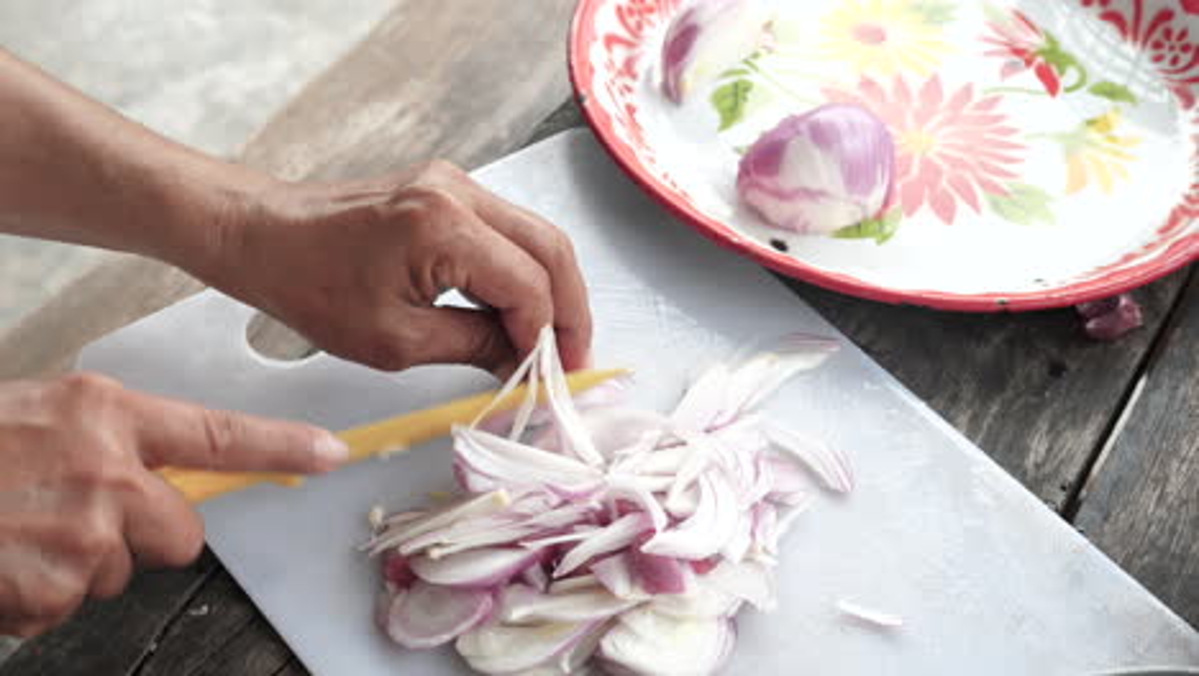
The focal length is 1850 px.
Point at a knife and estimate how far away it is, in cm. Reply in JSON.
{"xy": [375, 436], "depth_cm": 75.8}
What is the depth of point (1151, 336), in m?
0.85
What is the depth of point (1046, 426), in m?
0.81
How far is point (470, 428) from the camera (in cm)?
75.7
